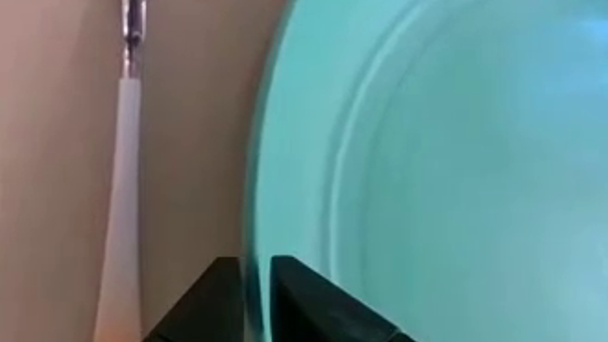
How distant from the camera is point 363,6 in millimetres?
159

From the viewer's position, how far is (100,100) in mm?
135

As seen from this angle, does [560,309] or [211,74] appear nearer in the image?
[211,74]

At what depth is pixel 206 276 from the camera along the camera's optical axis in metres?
0.094

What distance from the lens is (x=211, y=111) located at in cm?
14.5

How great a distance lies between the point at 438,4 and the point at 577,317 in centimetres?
9.4

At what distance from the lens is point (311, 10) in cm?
14.8

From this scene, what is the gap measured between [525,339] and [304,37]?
0.100 metres

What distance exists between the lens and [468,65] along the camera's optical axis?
17.6 cm

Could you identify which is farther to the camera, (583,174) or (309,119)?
(583,174)

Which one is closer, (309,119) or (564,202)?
(309,119)

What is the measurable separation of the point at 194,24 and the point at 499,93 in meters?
0.088

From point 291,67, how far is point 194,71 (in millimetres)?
23

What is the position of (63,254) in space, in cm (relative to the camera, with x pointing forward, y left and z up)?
(12.4, 5.2, -1.8)

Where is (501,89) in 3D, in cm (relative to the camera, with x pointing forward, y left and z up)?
(17.9, -5.4, 2.3)

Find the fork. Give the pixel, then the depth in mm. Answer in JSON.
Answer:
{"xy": [126, 98], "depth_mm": 137}

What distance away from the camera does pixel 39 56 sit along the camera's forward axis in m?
0.131

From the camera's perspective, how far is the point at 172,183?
138 millimetres
